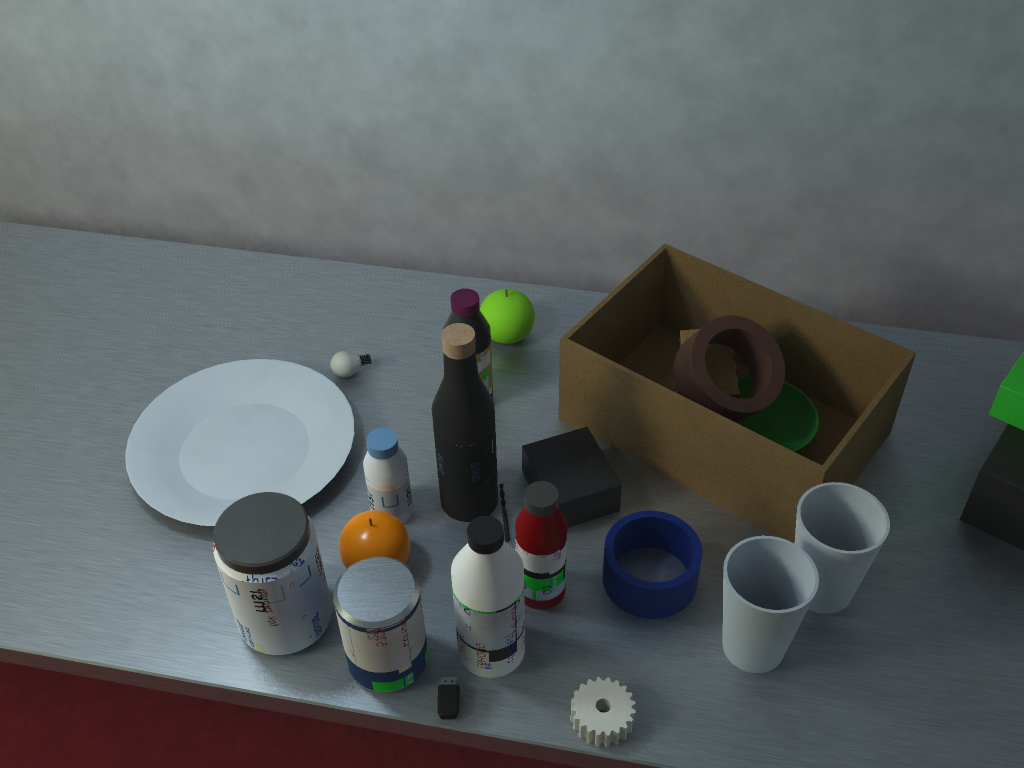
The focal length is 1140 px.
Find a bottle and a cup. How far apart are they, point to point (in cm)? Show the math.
Bottle: at (464, 431), depth ~ 106.5 cm
Cup: at (840, 529), depth ~ 107.7 cm
Gap across the image ~ 36.7 cm
Depth gap = 107.7 - 106.5 = 1.2 cm
Straight-line distance = sqrt(gap across the image**2 + depth gap**2) = sqrt(36.7**2 + 1.2**2) = 36.7 cm
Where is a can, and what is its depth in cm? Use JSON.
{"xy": [381, 623], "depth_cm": 94.9}
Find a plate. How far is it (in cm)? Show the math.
Location: (238, 438)
Edge pixels: (126, 467), (351, 411)
Size in pixels = sqrt((351 - 126)**2 + (467 - 411)**2) = 232 px
Real size ~ 24.1 cm
Depth = focal length * real size / size in pixels = 1140 * 24.1 / 232 = 118.4 cm
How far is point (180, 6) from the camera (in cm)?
148.2
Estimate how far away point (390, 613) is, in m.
0.954
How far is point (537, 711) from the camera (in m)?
1.009
